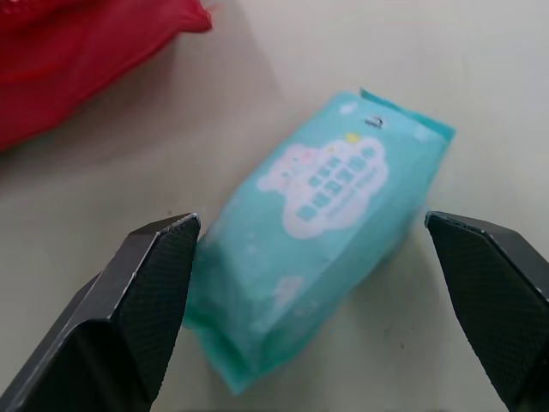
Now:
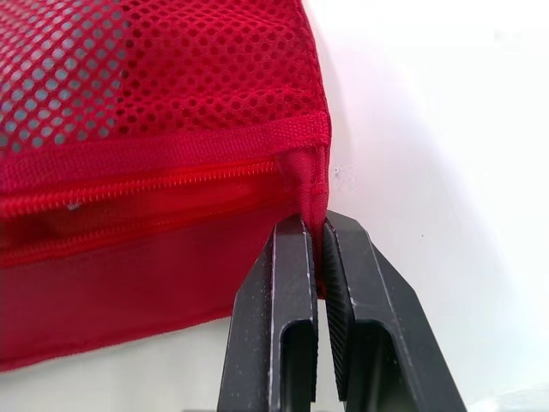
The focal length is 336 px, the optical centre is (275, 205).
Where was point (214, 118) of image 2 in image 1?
out of view
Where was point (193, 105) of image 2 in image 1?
out of view
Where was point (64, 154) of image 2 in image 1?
out of view
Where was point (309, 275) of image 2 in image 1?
on the gripper
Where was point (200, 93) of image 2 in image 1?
out of view
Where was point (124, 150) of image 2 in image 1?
out of view
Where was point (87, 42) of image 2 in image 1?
out of view
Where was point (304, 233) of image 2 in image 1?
on the gripper
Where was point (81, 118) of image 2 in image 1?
out of view
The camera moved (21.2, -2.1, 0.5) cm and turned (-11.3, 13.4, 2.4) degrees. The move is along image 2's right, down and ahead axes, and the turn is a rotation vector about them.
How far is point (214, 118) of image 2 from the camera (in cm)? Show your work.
Same point in image 1: out of view, so can't triangulate
Depth ≈ 9.7 cm
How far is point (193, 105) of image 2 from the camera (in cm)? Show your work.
Same point in image 1: out of view, so can't triangulate
Depth ≈ 9.7 cm
